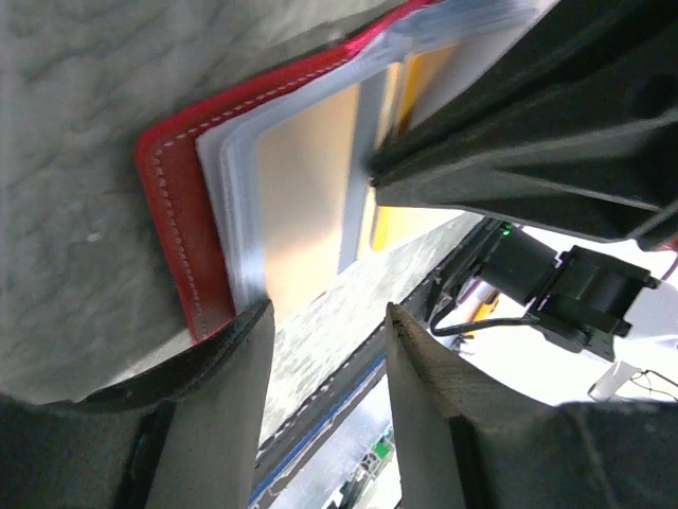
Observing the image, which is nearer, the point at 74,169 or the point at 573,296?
the point at 74,169

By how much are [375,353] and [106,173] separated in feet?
0.995

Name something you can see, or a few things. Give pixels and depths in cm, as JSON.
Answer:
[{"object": "tan card", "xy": [307, 191], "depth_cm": 13.3}]

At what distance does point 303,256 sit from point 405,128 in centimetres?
5.5

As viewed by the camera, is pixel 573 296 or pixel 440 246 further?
pixel 573 296

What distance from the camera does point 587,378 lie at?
85.0cm

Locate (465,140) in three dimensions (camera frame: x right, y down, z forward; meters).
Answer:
(0.034, -0.030, 0.121)

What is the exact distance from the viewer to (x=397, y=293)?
1.032ft

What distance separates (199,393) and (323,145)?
0.075m

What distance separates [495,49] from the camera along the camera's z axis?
0.165 m

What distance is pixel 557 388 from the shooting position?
87.0 cm

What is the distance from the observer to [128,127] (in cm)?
8.7

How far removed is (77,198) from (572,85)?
10.7 centimetres

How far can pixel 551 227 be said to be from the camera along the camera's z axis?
0.143m

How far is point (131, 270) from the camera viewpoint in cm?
10.8

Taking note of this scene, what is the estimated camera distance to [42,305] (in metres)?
0.094

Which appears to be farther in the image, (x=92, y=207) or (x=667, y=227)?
(x=667, y=227)

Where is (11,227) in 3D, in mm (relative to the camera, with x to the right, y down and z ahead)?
(-57, -5, 80)
